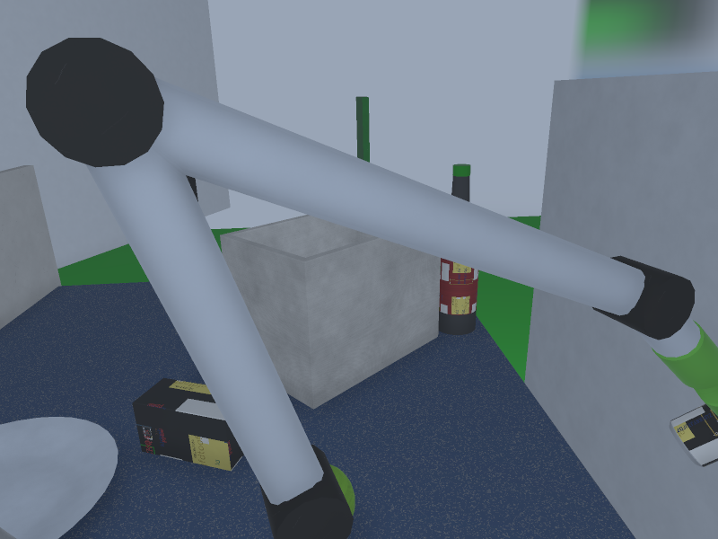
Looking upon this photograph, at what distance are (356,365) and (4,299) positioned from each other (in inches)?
29.48

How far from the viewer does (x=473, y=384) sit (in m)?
0.76

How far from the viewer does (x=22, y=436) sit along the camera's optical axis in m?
0.65

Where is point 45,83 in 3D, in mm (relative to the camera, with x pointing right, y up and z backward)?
(-128, 76, -206)

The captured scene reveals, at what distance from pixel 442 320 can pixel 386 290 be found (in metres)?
0.19

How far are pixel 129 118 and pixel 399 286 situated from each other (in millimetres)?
607

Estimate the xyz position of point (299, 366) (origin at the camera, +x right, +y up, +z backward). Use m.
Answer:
(-0.084, -0.136, -0.709)

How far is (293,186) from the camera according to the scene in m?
0.27

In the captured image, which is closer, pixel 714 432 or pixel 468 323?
pixel 714 432

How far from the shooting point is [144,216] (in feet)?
0.80

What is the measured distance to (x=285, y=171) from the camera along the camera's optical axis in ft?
0.85

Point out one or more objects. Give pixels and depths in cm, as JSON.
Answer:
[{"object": "box", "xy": [185, 425], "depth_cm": 59.5}]

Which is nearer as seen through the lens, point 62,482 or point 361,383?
point 62,482

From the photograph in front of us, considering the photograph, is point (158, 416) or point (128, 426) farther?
point (128, 426)

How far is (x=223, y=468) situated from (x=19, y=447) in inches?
10.60

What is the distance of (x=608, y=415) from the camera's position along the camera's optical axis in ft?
3.26

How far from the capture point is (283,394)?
0.31 metres

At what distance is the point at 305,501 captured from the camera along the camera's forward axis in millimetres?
320
